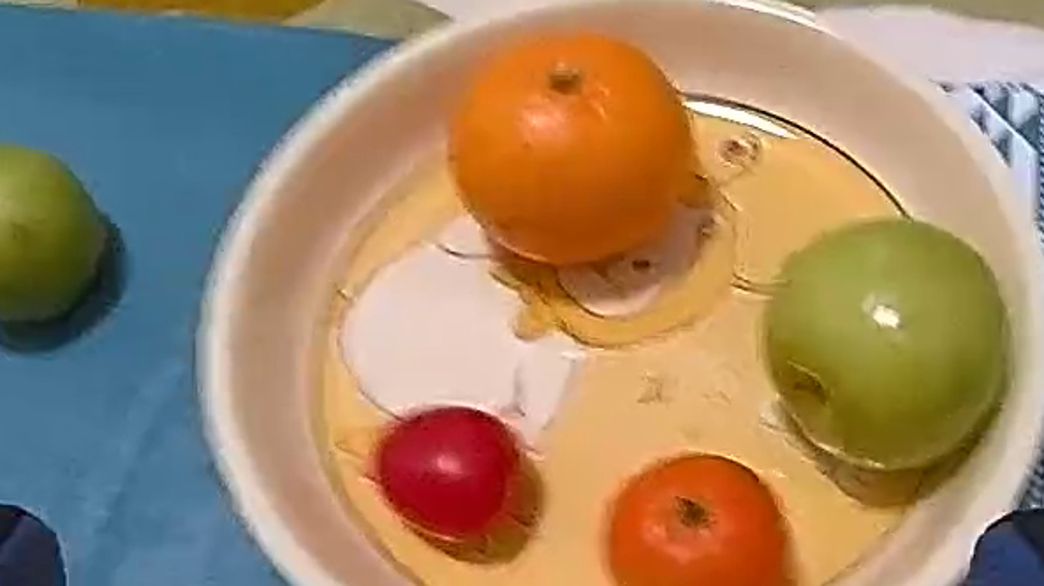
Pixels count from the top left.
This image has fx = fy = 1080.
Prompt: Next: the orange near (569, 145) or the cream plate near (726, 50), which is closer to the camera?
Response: orange

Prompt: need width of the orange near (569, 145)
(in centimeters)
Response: 5.9

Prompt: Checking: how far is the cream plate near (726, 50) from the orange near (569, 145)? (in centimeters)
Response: 7.4

